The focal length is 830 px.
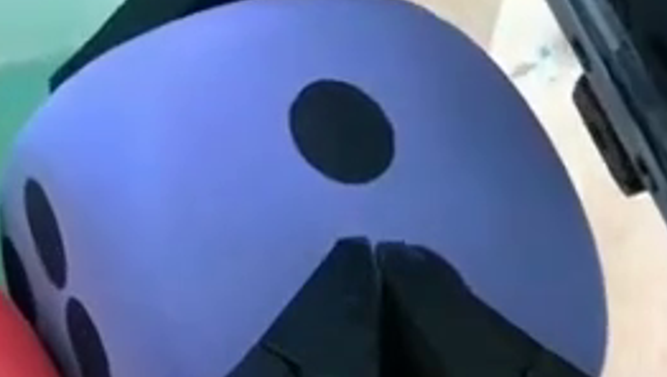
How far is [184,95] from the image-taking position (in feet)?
0.407

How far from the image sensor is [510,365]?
0.072m

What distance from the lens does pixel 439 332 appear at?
0.259 feet

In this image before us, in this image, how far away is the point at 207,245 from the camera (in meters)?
0.116

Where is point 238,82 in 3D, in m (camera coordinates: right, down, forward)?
(-0.015, -0.017, 0.127)

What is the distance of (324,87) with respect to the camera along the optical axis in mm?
132

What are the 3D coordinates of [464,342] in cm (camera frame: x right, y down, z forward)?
(1.2, 1.4, 7.6)

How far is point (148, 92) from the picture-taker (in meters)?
0.124

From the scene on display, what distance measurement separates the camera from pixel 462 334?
78mm

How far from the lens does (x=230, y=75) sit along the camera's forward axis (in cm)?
12.7

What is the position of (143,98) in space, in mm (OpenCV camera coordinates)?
(-29, -14, 123)

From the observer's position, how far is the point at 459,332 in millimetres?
79
